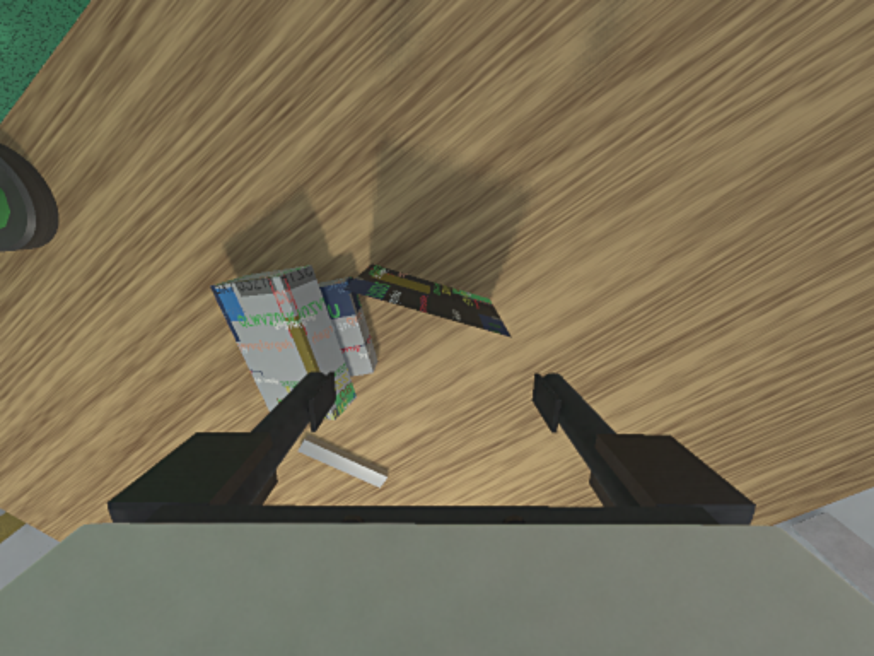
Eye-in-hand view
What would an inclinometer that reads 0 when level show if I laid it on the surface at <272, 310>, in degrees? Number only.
21
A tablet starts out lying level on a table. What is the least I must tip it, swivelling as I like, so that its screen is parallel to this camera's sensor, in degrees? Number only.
22
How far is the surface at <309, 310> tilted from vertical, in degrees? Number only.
21
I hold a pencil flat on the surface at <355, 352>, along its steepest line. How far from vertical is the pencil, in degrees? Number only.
89
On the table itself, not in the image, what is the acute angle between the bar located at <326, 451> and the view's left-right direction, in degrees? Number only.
32
